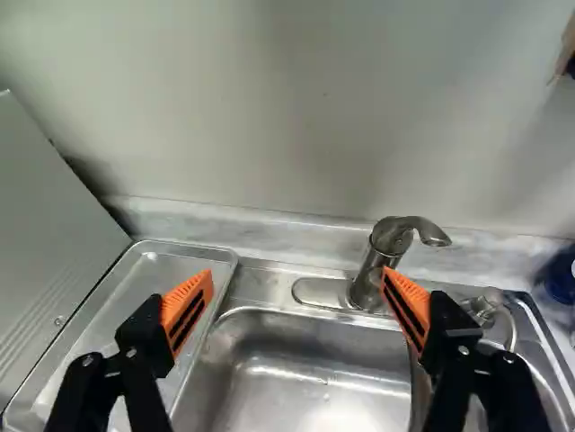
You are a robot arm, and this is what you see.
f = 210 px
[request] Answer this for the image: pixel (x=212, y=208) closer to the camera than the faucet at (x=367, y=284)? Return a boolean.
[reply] False
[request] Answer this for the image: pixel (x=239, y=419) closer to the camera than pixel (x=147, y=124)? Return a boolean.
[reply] False
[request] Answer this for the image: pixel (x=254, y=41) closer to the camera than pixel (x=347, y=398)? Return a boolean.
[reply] True
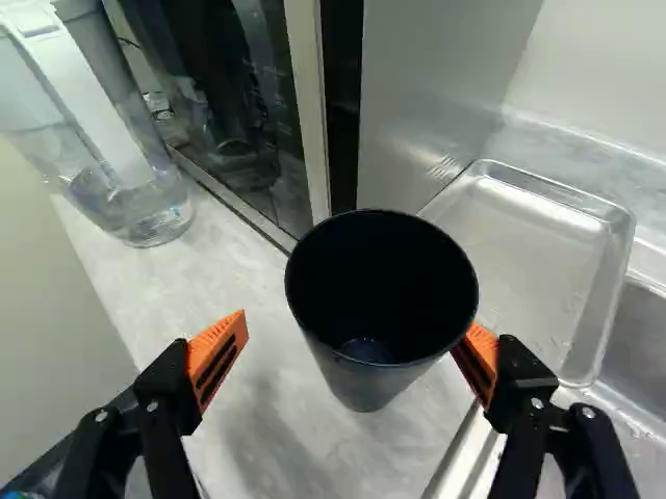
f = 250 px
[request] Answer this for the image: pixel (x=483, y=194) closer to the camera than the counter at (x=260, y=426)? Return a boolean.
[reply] False
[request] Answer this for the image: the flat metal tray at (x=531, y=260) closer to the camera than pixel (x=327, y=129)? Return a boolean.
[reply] False
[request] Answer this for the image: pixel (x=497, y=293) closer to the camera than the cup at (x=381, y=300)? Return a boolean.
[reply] False
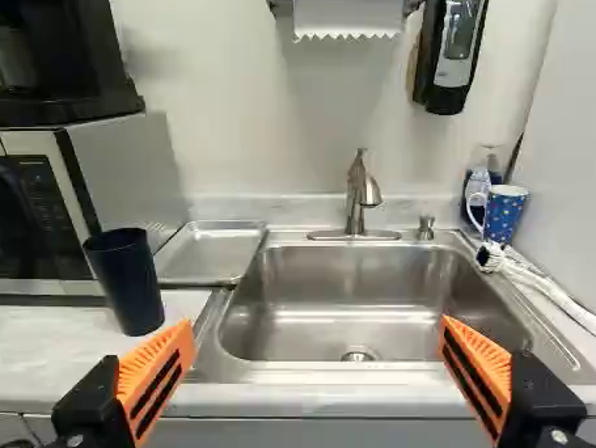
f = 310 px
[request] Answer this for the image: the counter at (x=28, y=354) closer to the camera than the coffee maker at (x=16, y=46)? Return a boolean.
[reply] True
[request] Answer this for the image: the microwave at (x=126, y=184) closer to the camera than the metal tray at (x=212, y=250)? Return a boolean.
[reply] True
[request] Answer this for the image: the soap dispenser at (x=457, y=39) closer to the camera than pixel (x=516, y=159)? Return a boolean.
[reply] True
